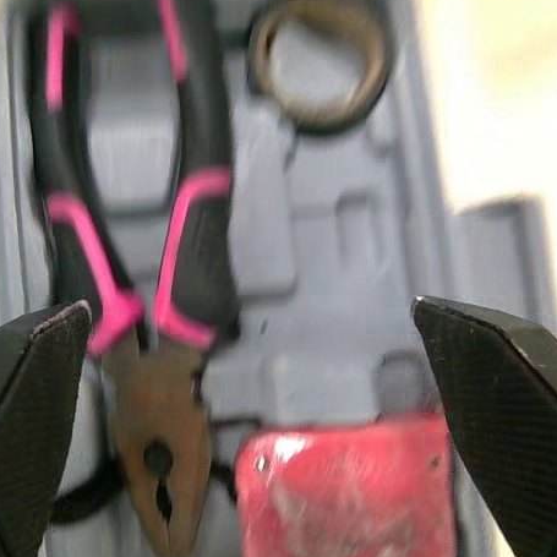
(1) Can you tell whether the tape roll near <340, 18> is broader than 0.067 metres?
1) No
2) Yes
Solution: 1)
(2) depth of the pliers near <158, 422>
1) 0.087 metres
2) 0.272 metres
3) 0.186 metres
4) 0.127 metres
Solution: 4)
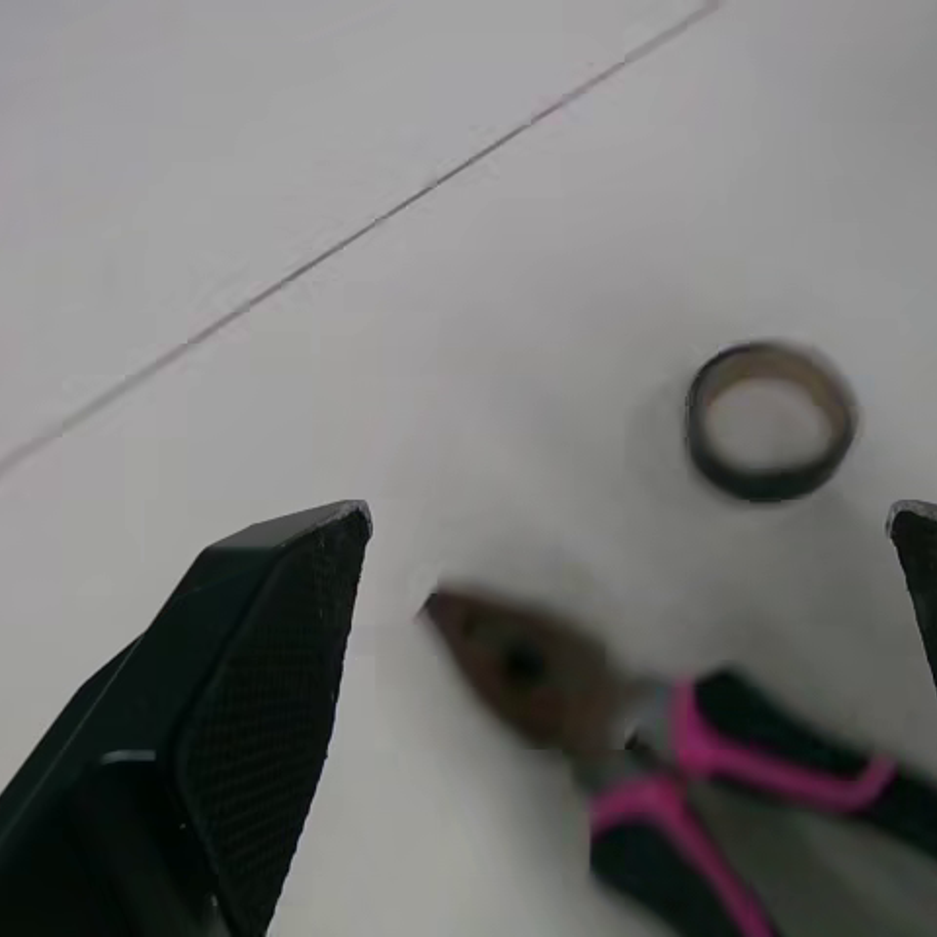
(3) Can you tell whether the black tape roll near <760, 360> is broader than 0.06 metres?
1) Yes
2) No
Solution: 2)
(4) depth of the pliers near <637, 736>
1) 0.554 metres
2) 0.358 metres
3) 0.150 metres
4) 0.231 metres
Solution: 3)
